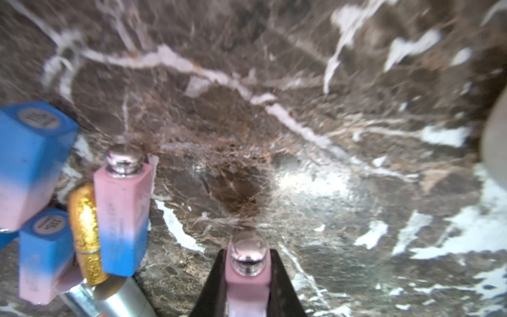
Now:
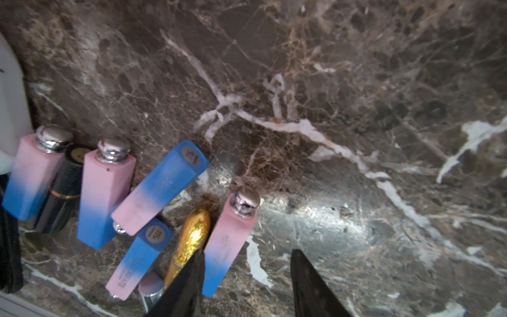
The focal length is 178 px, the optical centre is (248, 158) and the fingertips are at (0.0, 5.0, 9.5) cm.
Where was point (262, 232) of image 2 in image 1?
[171, 195]
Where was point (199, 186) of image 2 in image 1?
[83, 158]
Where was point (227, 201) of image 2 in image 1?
[104, 165]
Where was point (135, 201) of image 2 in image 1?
out of view
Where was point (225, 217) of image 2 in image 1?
[100, 183]
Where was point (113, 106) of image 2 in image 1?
out of view
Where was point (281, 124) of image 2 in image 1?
[139, 57]
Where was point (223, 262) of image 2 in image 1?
[121, 235]
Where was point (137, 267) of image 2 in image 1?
[40, 266]
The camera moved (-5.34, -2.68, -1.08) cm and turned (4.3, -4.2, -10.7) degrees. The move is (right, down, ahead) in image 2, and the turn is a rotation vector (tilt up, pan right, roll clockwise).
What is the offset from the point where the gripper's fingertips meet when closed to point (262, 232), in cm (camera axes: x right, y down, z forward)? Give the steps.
Same point in image 1: (171, 195)
Lens distortion: small
With the camera's turn undone = (171, 195) rotated by (-4.3, 4.2, 10.7) degrees = (178, 194)
Disparity in x = 178 - 262 = -84 px
Pixels from centre = 178 - 248 = -70 px
Depth = (focal length * move right - pixels from centre * move ahead) / disparity = (178 * (-5.34) - (-70) * (-1.08)) / (-84) = (-950.52 - 75.6) / (-84) = -1026.12 / (-84) = 12.2 cm
Right of the camera: about 1.0 cm
Down from the camera: about 4.8 cm
From the fingertips = (right, down, depth) - fingertips = (1.0, 4.8, 12.2) - (0.0, 5.0, 9.5) = (1.0, -0.2, 2.7) cm
Between the fingers? no
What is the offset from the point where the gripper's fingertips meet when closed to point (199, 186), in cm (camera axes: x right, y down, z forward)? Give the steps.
Same point in image 1: (83, 158)
Lens distortion: small
With the camera's turn undone = (83, 158) rotated by (-4.3, 4.2, 10.7) degrees = (108, 143)
Disparity in x = 108 - 199 = -91 px
Pixels from centre = 108 - 248 = -140 px
Depth = (focal length * move right - pixels from centre * move ahead) / disparity = (178 * (-5.34) - (-140) * (-1.08)) / (-91) = (-950.52 - 151.2) / (-91) = -1101.72 / (-91) = 12.1 cm
Right of the camera = (x - centre x) * depth / focal length = (199 - 248) * 12.1 / 178 = -3.3 cm
Down from the camera = (y - centre y) * depth / focal length = (186 - 158) * 12.1 / 178 = 1.9 cm
From the fingertips = (right, down, depth) - fingertips = (-3.3, 1.9, 12.1) - (0.0, 5.0, 9.5) = (-3.3, -3.1, 2.6) cm
Between the fingers? no
